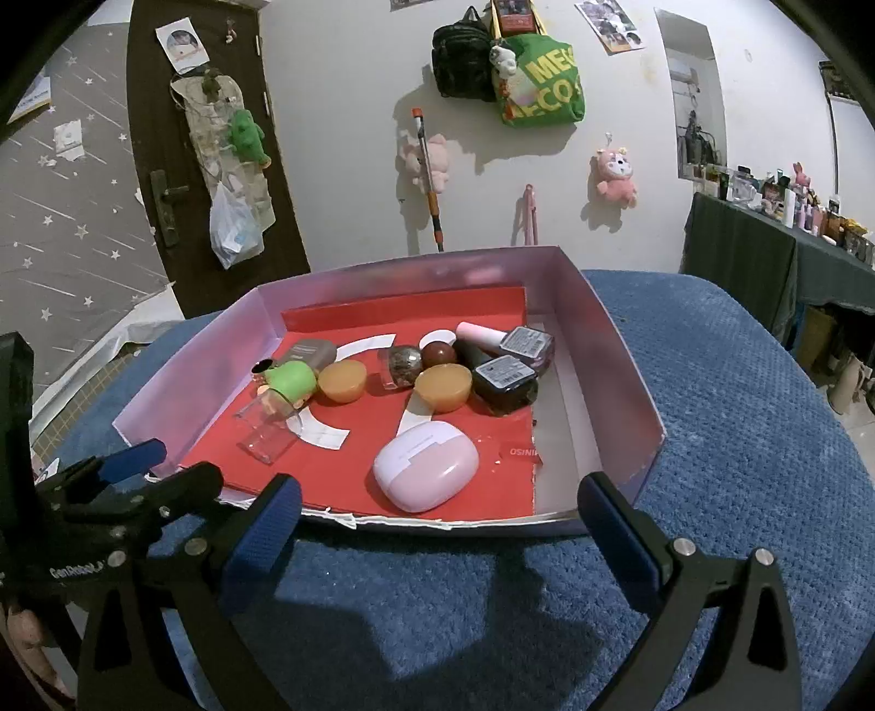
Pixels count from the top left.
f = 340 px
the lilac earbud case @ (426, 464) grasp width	5.0 cm.
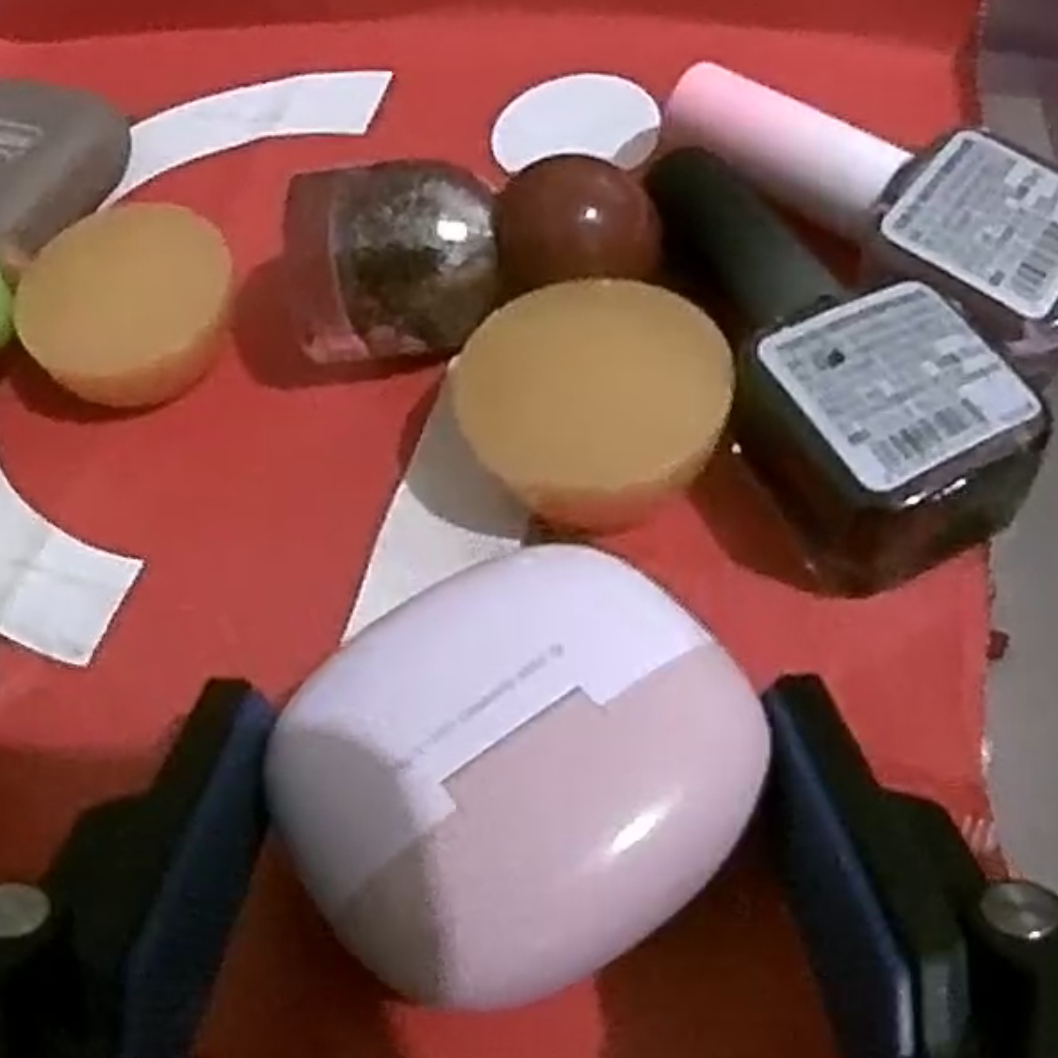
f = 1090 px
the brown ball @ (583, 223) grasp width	2.4 cm.
